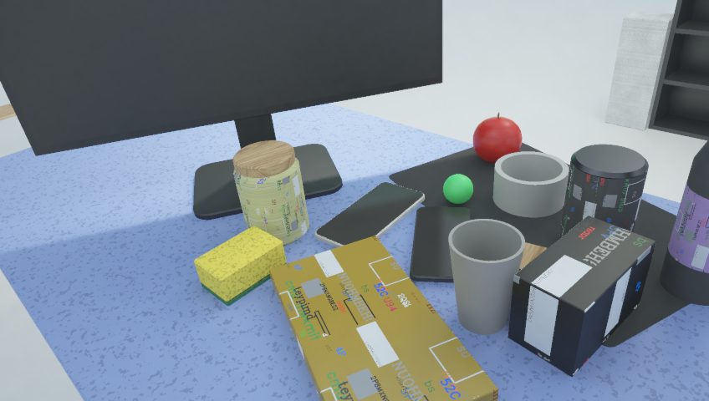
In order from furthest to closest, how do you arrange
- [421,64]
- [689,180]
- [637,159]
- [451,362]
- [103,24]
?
[421,64] → [103,24] → [637,159] → [689,180] → [451,362]

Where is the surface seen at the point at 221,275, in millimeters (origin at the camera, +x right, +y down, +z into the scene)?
(-141, 80, 535)

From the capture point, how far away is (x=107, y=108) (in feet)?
2.22

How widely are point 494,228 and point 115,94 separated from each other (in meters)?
0.52

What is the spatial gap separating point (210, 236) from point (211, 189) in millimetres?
114

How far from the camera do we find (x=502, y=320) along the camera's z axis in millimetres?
477

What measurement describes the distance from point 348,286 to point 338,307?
0.03 metres

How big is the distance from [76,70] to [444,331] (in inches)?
21.84

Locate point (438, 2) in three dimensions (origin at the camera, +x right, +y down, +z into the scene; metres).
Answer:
(0.120, -0.282, 0.718)

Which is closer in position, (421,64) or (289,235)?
(289,235)

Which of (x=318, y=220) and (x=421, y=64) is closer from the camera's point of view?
(x=318, y=220)

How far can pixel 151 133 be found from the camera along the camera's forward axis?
707mm

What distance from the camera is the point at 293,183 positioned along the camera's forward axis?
0.60 m

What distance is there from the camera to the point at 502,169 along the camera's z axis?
2.229 feet

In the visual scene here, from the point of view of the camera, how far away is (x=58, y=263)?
2.138ft

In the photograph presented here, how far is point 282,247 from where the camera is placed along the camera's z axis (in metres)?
0.58

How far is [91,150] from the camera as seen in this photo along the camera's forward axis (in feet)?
3.15
